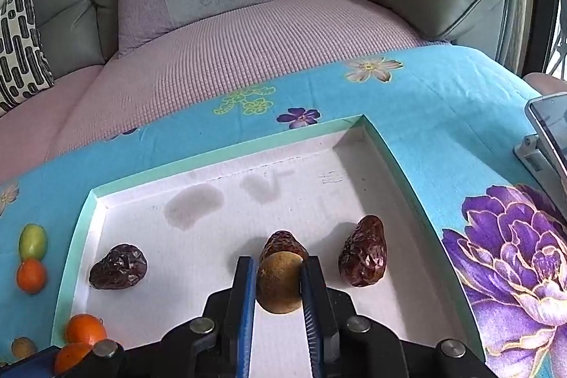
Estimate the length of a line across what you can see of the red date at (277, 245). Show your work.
Physical size ≈ 2.5 cm
Edges: (263, 246), (301, 244)
Apparent size = √((301 − 263)² + (246 − 244)²) = 38 px
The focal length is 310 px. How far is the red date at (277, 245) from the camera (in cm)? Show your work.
Distance = focal length × physical size ÷ apparent size = 310 × 2.5 ÷ 38 = 20.4 cm
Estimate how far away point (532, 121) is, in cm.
19.8
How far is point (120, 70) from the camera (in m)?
0.592
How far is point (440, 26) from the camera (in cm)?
42.2
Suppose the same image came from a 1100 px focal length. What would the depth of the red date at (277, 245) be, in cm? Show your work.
Distance = focal length × physical size ÷ apparent size = 1100 × 2.5 ÷ 38 = 72.4 cm
